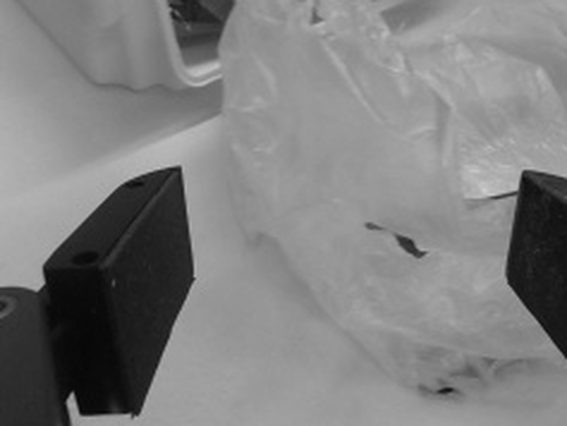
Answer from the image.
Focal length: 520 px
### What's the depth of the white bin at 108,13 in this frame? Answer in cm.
Looks like 23.7 cm.

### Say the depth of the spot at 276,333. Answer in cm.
Its depth is about 21.9 cm.

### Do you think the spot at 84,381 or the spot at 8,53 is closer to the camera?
The nearer one is the spot at 84,381.

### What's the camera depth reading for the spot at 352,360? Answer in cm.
21.7 cm or so.

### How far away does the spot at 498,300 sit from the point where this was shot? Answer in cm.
Its depth is about 18.9 cm.

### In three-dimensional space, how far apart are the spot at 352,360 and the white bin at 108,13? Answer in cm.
Just about 18.6 cm.

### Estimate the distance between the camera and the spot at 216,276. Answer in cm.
It's about 23.2 cm away.

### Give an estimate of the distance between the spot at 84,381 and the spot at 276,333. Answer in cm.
14.3 cm or so.

